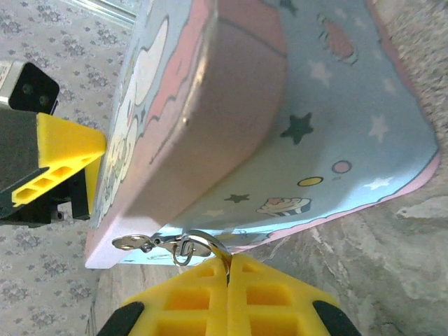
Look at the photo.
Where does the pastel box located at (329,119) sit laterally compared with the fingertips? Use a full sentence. The horizontal offset in the image from the tool tip to the pastel box located at (329,119) is 2.0 cm to the right.
